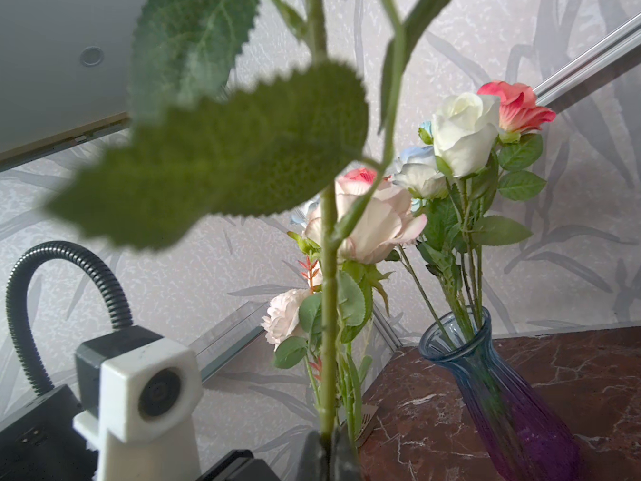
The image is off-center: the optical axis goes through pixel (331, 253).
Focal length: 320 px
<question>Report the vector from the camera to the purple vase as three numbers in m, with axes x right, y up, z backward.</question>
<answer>0.254, -0.204, -0.399</answer>
